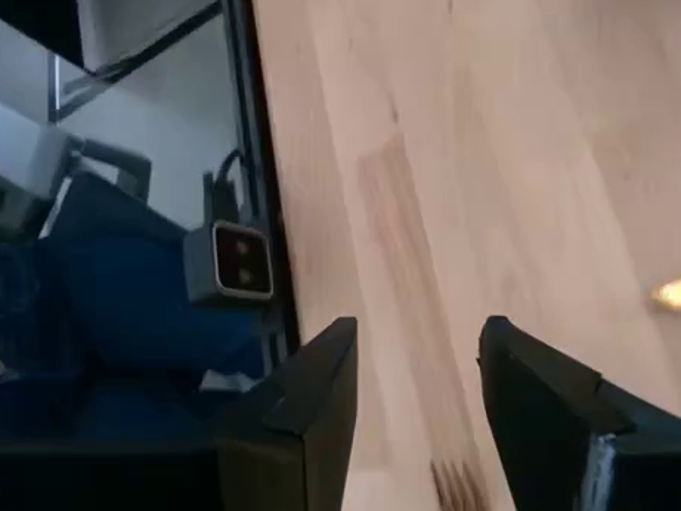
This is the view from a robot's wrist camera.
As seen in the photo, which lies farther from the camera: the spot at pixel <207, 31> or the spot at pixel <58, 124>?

spot at pixel <58, 124>

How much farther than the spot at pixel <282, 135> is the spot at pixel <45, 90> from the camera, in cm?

193.0

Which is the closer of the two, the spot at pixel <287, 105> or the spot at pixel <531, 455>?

spot at pixel <531, 455>

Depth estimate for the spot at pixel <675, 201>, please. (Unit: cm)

20.5

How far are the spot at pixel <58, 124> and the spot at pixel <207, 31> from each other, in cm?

89.1

